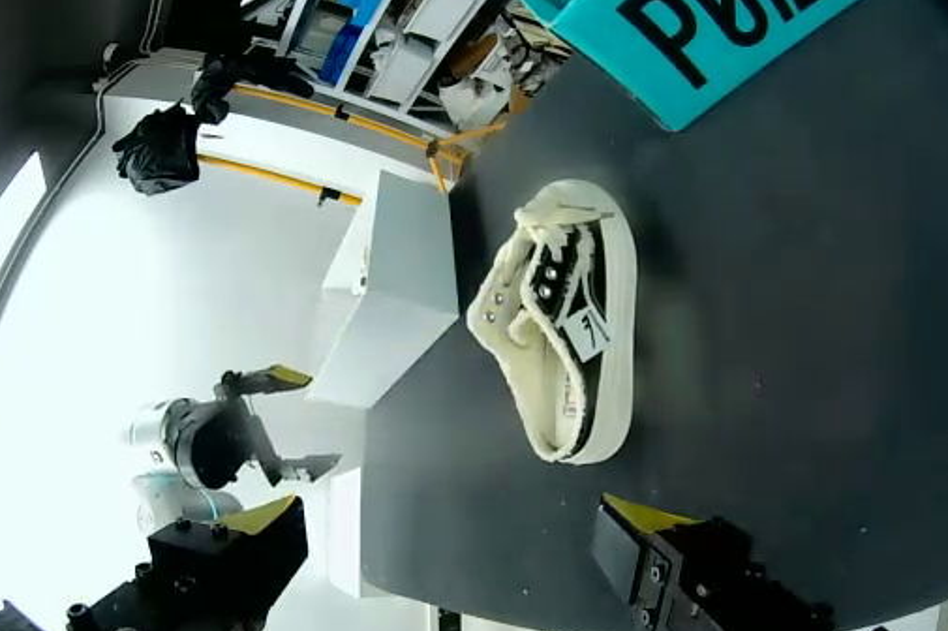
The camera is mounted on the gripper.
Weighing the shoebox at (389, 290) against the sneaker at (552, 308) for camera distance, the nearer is the sneaker.
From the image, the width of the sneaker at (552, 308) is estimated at 13.5 centimeters.
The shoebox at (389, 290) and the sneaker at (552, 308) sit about 29.8 centimeters from each other.
